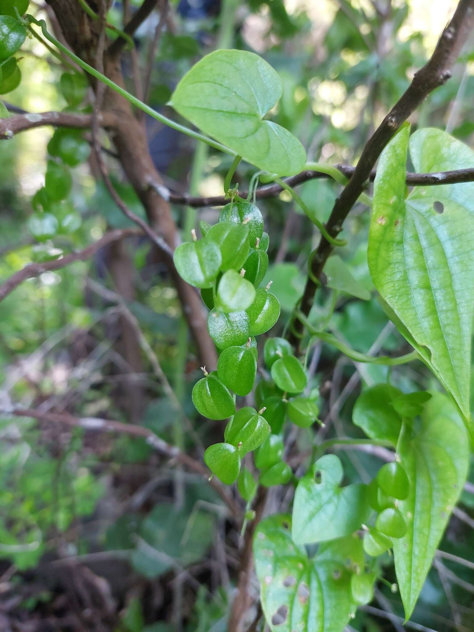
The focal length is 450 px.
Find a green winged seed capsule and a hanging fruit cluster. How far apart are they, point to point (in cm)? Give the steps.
Green winged seed capsule: at (198, 262), depth ≈ 9.3 cm
Hanging fruit cluster: at (238, 348), depth ≈ 9.8 cm
Gap in the image plane ≈ 2.0 cm
Depth gap = 9.8 − 9.3 = 0.5 cm
Straight-line distance = √(gap in the image plane² + depth gap²) = √(2.0² + 0.5²) = 2.1 cm
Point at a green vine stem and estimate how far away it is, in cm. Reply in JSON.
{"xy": [126, 93], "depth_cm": 10.8}
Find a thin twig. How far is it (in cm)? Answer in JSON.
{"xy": [131, 433], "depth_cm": 21.2}
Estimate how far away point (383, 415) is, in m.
0.151
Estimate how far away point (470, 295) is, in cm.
11.0
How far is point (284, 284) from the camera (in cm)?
27.9
